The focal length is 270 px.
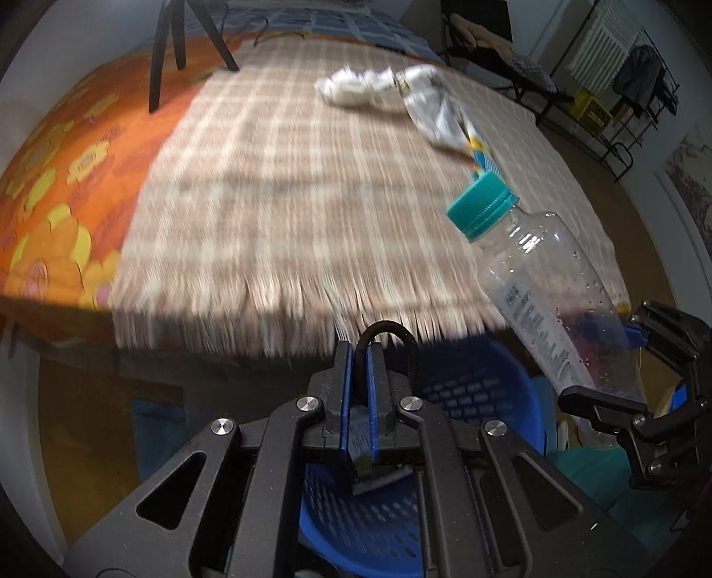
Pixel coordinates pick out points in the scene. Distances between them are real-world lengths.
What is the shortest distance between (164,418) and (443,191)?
1.697ft

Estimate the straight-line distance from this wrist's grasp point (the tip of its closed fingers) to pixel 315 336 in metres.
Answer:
0.036

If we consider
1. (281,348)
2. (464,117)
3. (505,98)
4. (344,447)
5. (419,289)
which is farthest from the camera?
(505,98)

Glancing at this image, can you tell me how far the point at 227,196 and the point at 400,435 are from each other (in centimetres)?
18.5

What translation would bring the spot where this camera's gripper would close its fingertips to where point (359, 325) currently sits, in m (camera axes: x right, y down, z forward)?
(0.002, -0.008, 0.032)

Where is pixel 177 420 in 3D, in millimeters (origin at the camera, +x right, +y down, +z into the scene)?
(-297, 231, 339)

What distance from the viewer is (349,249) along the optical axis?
18.3cm

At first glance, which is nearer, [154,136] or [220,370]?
[154,136]

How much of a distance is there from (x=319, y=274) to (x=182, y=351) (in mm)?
104

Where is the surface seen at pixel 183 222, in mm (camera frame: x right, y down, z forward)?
(-122, -41, 162)

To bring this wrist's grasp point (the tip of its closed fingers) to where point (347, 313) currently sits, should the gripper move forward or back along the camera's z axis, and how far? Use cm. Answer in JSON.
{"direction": "forward", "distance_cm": 3.3}

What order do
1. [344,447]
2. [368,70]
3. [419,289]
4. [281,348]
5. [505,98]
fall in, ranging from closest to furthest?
[344,447]
[281,348]
[419,289]
[368,70]
[505,98]

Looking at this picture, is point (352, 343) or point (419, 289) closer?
point (352, 343)

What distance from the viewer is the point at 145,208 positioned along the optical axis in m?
0.159

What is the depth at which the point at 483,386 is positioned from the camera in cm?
28.0

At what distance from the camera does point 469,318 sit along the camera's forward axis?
0.183m

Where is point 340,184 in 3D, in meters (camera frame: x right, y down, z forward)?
(-0.013, -0.075, 0.205)

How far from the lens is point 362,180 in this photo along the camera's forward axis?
0.212 metres

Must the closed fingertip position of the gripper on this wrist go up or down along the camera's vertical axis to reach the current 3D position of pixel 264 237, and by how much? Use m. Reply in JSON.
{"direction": "up", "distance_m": 0.063}

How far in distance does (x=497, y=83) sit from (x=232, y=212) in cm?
228.7

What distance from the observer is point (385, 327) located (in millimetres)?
131

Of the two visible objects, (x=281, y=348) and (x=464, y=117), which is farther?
(x=464, y=117)

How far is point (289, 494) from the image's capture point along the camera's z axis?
44 mm

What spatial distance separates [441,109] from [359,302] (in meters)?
0.241

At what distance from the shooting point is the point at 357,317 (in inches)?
6.47

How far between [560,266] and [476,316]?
10.2 cm

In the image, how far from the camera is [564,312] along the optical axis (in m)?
0.091
